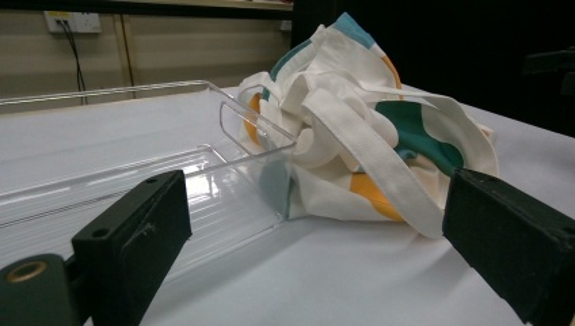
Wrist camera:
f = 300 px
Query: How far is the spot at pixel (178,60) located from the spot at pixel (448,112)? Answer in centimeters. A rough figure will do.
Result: 132
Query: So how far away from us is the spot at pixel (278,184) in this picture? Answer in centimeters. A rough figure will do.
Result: 23
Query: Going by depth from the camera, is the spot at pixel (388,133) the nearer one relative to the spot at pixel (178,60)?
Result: yes
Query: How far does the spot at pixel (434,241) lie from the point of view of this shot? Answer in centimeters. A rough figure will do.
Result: 25
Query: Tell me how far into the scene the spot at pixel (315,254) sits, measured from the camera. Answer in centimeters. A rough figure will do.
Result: 22
